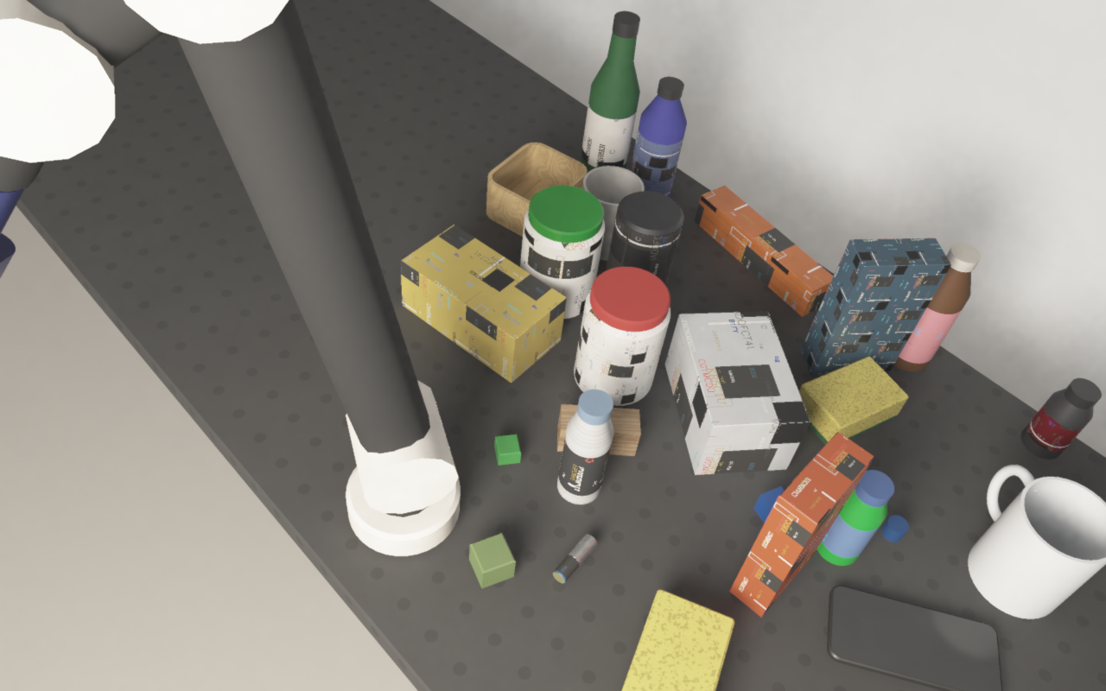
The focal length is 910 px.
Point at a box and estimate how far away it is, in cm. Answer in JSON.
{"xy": [873, 302], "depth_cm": 92.9}
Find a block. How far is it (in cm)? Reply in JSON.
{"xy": [492, 560], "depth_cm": 79.7}
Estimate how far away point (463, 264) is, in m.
0.98
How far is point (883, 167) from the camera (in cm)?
129.9
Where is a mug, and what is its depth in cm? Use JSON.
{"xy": [1027, 560], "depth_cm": 79.2}
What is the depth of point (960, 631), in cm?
81.7
